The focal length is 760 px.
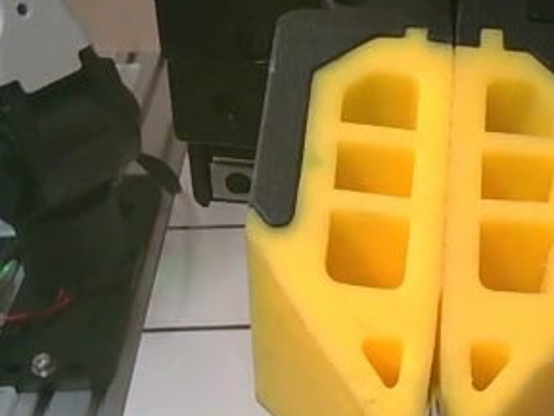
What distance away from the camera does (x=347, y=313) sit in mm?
89

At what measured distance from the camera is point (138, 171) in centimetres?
60.6

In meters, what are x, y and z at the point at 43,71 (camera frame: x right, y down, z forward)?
(-0.117, -0.068, 0.419)

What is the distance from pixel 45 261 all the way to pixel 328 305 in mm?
412

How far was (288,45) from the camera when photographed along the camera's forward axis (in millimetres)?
113

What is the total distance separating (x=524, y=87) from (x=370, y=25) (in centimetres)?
2.5

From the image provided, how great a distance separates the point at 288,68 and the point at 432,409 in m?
0.053

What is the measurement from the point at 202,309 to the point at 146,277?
52 millimetres

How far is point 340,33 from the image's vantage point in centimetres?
11.3

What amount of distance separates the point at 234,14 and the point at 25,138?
11.92 inches

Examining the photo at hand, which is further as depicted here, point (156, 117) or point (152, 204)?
point (156, 117)

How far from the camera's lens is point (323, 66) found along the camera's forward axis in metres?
0.110

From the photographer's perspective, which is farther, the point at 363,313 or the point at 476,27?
the point at 476,27

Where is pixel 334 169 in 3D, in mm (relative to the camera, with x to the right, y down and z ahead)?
(8, -5, 102)

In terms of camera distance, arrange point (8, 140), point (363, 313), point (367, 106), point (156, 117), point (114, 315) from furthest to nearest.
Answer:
point (156, 117) → point (114, 315) → point (8, 140) → point (367, 106) → point (363, 313)

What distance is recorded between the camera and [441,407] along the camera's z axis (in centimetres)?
8.2

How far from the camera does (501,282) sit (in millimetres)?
99

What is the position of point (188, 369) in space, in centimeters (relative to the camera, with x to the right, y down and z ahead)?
(-5.1, 9.5, 45.5)

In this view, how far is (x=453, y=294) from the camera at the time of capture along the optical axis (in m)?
0.089

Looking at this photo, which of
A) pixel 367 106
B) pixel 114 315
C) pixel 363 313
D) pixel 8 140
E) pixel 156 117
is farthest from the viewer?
pixel 156 117

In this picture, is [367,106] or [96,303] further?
[96,303]

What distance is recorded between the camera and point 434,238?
94 mm

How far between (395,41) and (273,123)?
0.024 m
